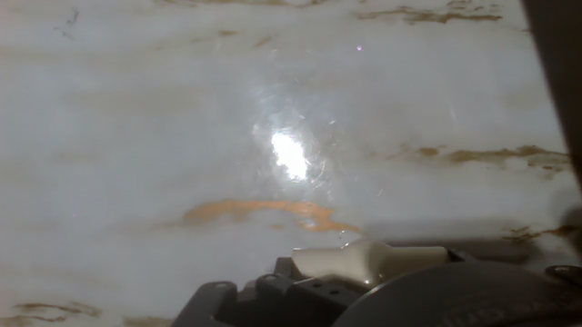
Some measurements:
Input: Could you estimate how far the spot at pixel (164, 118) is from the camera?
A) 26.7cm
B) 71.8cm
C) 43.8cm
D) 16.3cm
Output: A
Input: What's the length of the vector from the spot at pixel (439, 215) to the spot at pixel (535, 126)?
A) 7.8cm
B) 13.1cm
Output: A
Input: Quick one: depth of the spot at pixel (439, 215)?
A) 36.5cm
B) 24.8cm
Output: B
